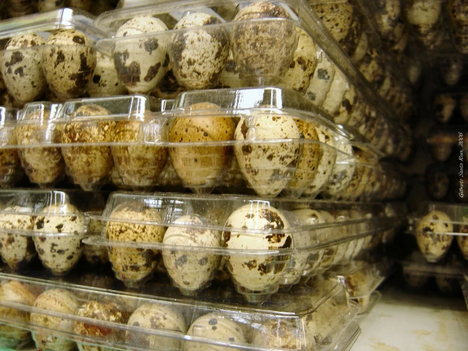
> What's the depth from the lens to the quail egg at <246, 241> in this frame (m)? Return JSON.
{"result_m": 0.268}
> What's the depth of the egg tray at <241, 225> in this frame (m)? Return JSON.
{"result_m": 0.270}
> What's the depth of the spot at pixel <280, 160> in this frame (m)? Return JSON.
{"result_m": 0.273}
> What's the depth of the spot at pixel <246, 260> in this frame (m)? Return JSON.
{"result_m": 0.270}
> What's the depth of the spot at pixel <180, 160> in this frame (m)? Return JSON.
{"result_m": 0.290}
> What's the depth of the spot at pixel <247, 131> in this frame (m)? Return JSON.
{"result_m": 0.273}
